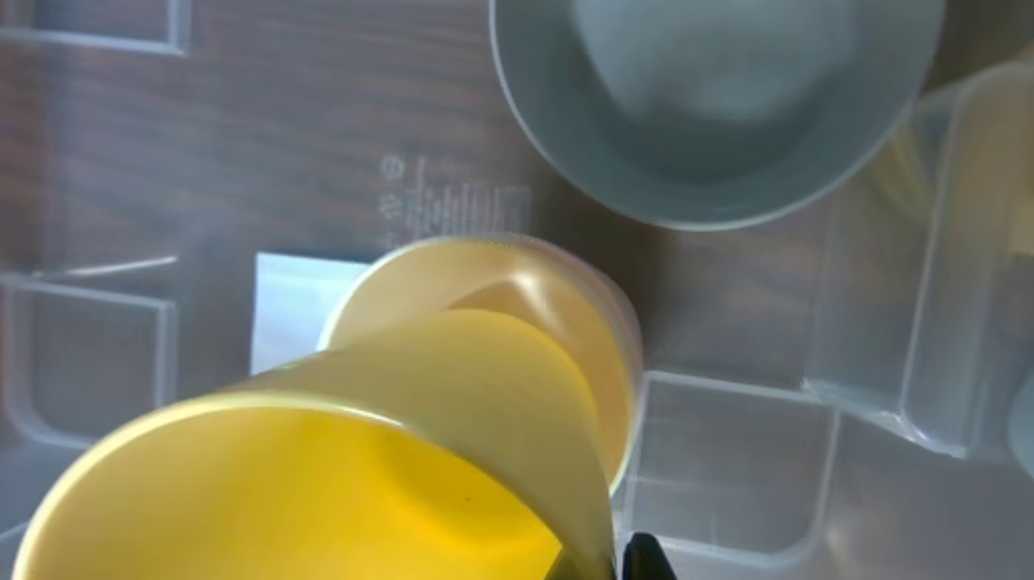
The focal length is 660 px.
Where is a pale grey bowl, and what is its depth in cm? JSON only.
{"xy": [706, 101], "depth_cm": 22.3}
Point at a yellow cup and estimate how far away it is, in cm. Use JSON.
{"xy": [291, 550], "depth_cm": 12.7}
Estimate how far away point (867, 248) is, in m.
0.244
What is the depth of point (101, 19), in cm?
26.8
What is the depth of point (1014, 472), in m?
0.247
